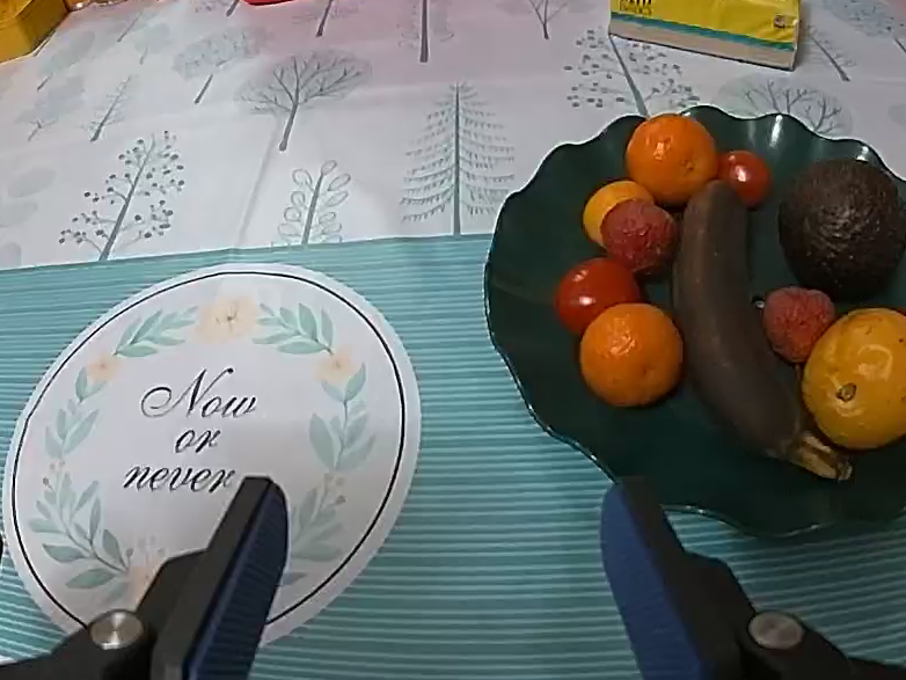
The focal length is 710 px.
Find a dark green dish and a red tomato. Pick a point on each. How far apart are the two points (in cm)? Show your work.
Dark green dish: pixel (669, 443), depth ≈ 25.6 cm
Red tomato: pixel (591, 286), depth ≈ 28.5 cm
Gap across the image ≈ 6.5 cm
Depth gap = 28.5 - 25.6 = 2.9 cm
Distance = √(gap across the image² + depth gap²) = √(6.5² + 2.9²) = 7.1 cm
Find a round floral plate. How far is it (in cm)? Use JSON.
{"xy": [211, 380], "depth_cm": 31.4}
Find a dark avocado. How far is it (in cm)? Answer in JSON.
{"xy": [842, 224], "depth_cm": 25.7}
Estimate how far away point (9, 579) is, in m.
0.253
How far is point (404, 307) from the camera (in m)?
0.330
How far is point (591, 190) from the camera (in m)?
0.346
